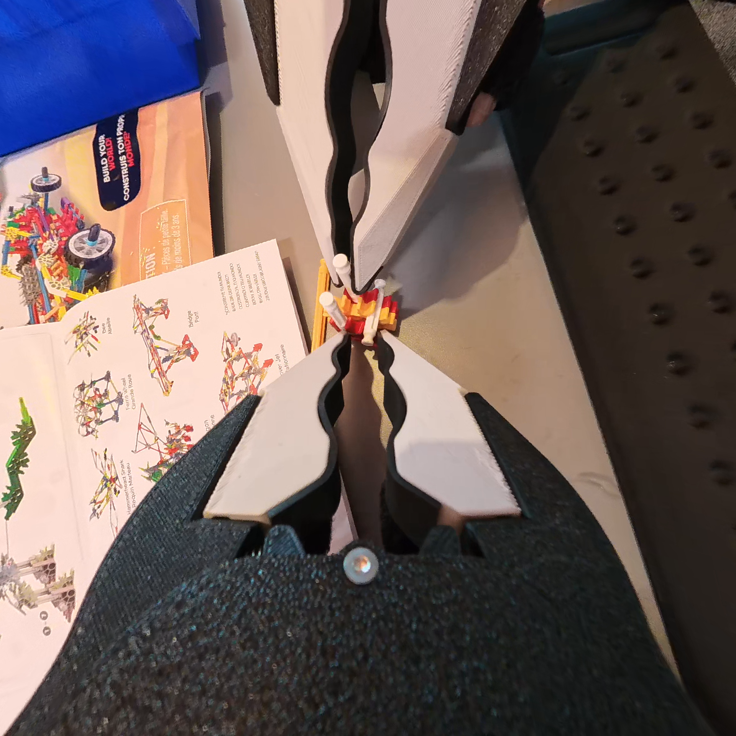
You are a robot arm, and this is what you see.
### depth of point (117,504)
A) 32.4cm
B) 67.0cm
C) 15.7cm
C

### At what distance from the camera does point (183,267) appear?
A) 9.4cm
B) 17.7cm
B

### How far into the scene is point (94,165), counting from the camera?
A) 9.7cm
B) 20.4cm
B

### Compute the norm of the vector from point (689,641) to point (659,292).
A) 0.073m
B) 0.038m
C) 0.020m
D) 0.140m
D

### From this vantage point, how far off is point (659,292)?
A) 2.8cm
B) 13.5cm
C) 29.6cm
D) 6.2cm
B

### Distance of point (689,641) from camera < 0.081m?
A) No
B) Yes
A

